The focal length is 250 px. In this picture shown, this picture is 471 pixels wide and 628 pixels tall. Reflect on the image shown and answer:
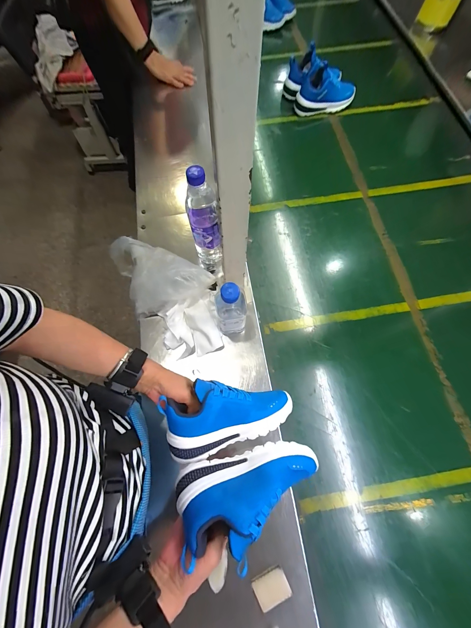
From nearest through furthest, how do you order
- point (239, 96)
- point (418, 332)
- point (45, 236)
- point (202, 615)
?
point (239, 96), point (202, 615), point (418, 332), point (45, 236)

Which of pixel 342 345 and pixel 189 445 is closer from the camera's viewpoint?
pixel 189 445

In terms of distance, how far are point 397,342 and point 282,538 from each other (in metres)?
0.449

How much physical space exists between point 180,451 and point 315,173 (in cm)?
104.1

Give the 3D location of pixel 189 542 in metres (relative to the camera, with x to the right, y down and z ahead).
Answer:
(-0.053, 0.268, 0.273)

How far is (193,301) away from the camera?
54.0 cm

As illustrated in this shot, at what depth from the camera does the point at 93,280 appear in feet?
4.503

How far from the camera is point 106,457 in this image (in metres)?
0.310

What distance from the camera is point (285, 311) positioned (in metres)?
0.593

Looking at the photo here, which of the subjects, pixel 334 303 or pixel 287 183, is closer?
pixel 334 303

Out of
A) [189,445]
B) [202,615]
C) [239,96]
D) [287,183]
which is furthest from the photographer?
[287,183]

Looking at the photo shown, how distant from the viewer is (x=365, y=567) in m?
0.411

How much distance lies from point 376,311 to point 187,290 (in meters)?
0.442

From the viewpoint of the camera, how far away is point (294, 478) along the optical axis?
1.066 ft

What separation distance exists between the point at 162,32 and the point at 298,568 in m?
1.671

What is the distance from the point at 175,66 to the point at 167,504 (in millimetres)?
1246

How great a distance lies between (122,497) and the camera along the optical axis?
1.021 feet

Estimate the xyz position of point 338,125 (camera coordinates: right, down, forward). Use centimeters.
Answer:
(34.2, -62.4, 86.4)

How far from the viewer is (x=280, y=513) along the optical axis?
41.7 cm

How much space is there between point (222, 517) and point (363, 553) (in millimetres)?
335

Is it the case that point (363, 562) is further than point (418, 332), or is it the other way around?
point (418, 332)

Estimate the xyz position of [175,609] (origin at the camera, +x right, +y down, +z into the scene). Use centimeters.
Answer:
(-6.8, 33.7, 26.2)

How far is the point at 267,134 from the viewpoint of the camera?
0.817m
